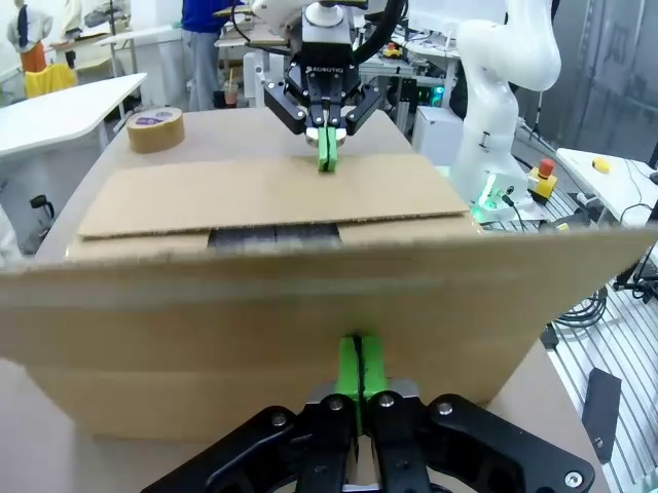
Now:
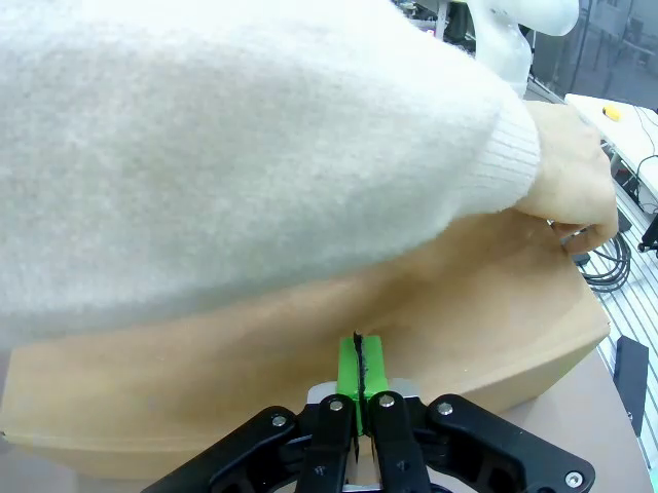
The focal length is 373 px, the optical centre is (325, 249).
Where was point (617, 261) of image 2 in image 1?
[593, 299]
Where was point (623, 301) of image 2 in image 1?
[598, 337]
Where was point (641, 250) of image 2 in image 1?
[615, 288]
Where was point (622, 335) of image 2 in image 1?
[595, 367]
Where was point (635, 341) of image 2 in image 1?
[608, 373]
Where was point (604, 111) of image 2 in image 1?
[593, 164]
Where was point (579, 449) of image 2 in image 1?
hidden
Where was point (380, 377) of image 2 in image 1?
on the gripper
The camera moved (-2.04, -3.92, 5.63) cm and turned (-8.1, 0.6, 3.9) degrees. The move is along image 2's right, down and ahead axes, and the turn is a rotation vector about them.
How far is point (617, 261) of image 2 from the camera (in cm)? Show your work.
Same point in image 1: (593, 299)
Lens distortion: too large to triangulate
Depth ≈ 49.2 cm
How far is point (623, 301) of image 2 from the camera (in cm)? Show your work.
Same point in image 1: (598, 337)
Lens distortion: too large to triangulate
Depth ≈ 47.2 cm
